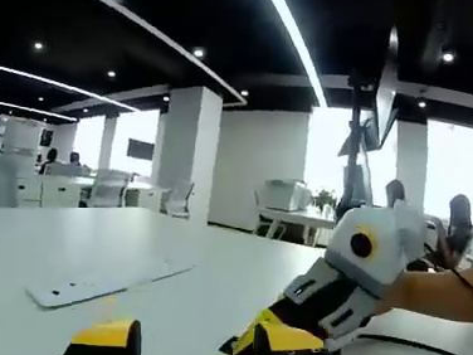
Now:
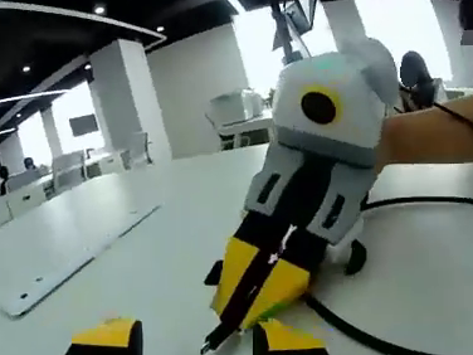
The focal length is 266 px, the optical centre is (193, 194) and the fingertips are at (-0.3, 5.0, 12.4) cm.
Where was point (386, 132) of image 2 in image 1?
[401, 280]
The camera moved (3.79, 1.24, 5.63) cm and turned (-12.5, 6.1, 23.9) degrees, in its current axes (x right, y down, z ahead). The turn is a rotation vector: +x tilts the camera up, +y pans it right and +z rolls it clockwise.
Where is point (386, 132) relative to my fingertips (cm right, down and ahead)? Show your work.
Same point in image 1: (401, 280)
Lens distortion: too large to triangulate
Depth ≈ 19.3 cm
Right of the camera ≈ 17.8 cm
Down from the camera ≈ -5.7 cm
From the fingertips = (right, down, depth) - fingertips = (17.8, -5.7, 19.3) - (-0.3, 5.0, 12.4) = (18.1, -10.7, 6.9) cm
Between the fingers? no
